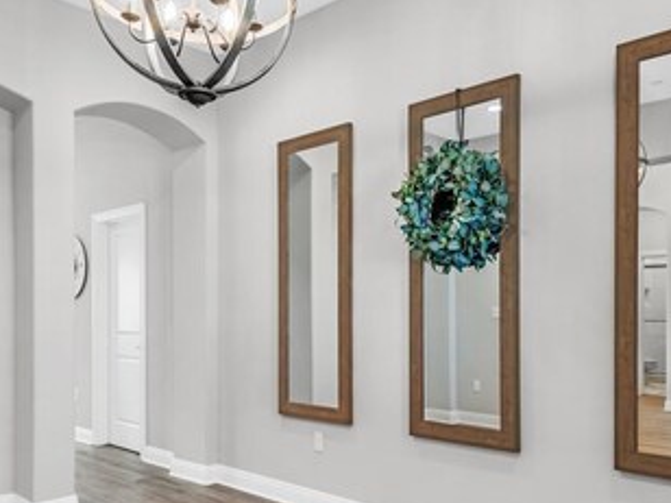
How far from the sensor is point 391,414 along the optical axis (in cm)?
385

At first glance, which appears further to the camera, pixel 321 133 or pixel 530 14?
pixel 321 133

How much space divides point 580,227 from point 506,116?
0.70 meters

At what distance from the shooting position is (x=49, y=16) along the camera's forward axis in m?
4.35

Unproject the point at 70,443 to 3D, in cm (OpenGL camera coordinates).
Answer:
(-170, -124, -413)

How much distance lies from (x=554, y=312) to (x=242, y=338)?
241cm

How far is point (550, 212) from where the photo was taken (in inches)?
128

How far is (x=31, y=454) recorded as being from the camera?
3984mm

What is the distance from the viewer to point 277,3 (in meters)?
4.50

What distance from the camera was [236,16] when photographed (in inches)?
94.8

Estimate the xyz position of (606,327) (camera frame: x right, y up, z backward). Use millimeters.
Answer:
(1238, -357, -3002)

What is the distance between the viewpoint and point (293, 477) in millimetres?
4352

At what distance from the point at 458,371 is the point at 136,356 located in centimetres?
354

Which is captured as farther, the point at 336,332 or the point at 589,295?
the point at 336,332

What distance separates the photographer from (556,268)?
319 centimetres

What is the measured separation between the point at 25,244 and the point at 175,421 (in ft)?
5.95

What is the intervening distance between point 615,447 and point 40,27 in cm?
410

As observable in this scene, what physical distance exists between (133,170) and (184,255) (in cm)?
122

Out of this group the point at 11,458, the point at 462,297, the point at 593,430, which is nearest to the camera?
the point at 593,430

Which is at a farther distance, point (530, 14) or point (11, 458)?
point (11, 458)

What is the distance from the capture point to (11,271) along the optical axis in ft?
14.3

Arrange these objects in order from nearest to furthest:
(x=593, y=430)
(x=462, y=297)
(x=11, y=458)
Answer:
(x=593, y=430)
(x=462, y=297)
(x=11, y=458)

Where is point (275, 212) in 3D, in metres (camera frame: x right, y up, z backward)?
(-0.42, 0.25, -4.66)
